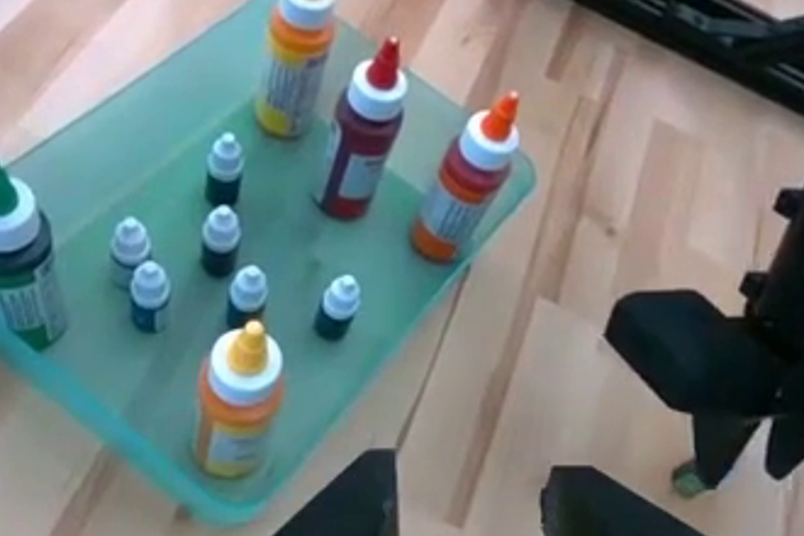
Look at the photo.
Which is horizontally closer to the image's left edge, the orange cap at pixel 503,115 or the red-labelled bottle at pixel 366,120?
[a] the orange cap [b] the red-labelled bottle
b
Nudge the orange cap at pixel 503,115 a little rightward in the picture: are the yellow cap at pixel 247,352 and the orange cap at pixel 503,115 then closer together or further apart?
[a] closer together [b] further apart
b
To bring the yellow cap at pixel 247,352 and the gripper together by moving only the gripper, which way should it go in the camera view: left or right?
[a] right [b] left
b
